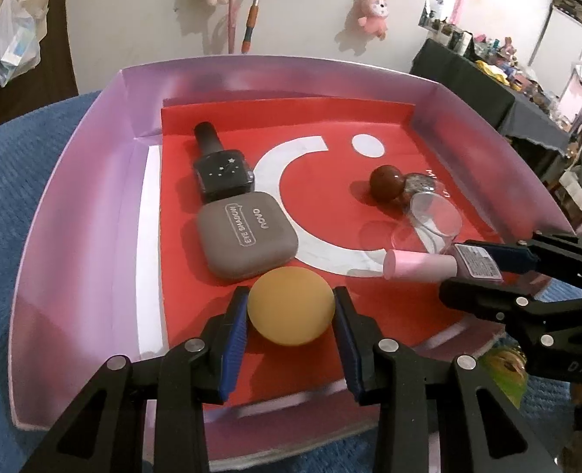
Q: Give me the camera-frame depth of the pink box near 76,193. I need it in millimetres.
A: About 96mm.
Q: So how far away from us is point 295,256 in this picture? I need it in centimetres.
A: About 15.3cm.
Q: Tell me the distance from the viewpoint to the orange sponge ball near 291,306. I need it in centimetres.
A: About 10.8cm.
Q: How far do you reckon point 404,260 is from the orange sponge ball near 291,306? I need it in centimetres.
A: About 6.2cm.
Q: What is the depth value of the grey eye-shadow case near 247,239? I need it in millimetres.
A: About 134mm.
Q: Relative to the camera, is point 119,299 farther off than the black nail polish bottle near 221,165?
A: No.
